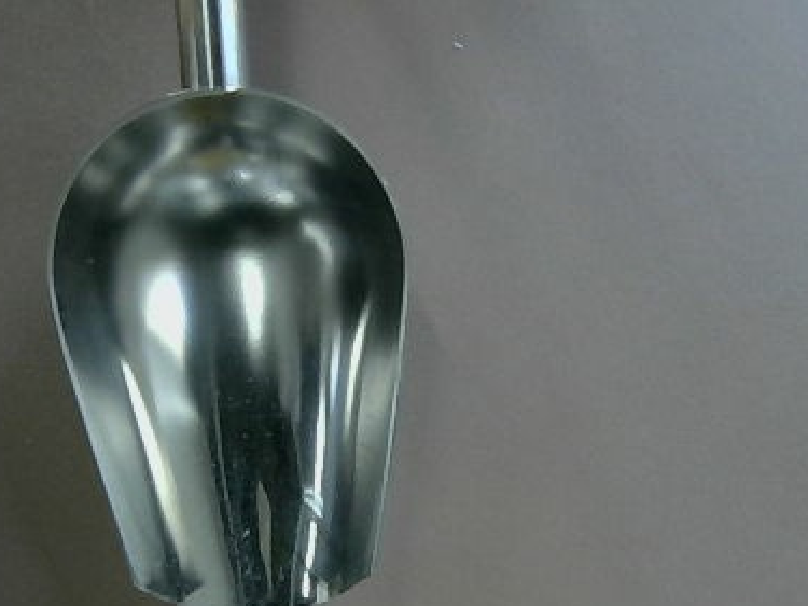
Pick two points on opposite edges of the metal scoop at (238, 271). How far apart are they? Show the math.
Real size ≈ 9.5 cm
Edge pixels: (52, 271), (401, 271)
Size in pixels = 401 - 52 = 349 px
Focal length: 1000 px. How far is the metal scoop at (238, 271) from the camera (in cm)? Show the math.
Distance = focal length × real size / size in pixels = 1000 × 9.5 / 349 = 27.2 cm
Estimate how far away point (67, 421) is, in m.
0.308
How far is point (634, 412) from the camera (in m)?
0.315
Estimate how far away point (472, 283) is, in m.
0.315
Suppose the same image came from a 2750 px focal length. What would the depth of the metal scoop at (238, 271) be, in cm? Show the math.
Distance = focal length × real size / size in pixels = 2750 × 9.5 / 349 = 74.9 cm
